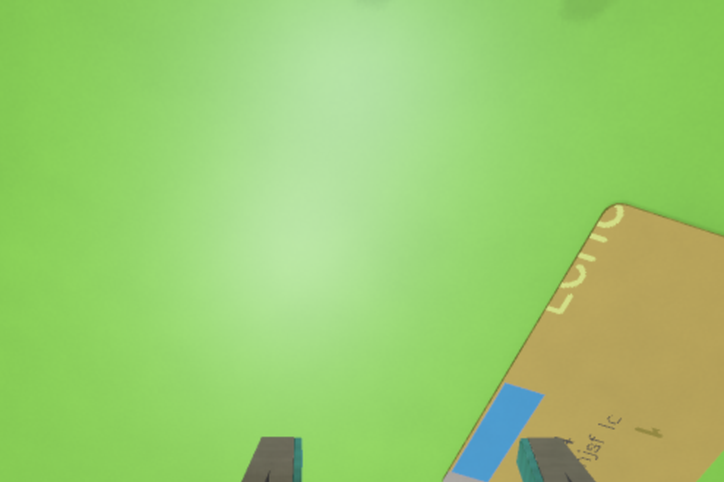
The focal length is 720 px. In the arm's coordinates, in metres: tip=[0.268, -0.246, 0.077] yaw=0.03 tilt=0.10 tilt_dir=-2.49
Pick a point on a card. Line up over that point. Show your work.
Card: at (648, 362)
Going straight down, the gripper lands at: (401, 214)
Offset right in the image ~ 0.054 m
Offset up in the image ~ -0.034 m
Image right, in the arm's axes = (cos(yaw), sin(yaw)) = (cos(0.03), sin(0.03)) = (1.000, 0.030)
Image up, in the arm's axes = (-sin(yaw), cos(yaw)) = (-0.030, 1.000)
Move = offset right * image right + offset up * image up = 0.054 * (1.000, 0.030) + (-0.034) * (-0.030, 1.000) = (0.055, -0.032) m
New position = tip + move = (0.268, -0.246) + (0.055, -0.032) = (0.323, -0.278) m
Length of the move = sqrt(0.055**2 + (-0.032)**2) = 0.064 m
Already lined up (within 0.02 m)? 0.064 >= 0.02, so no
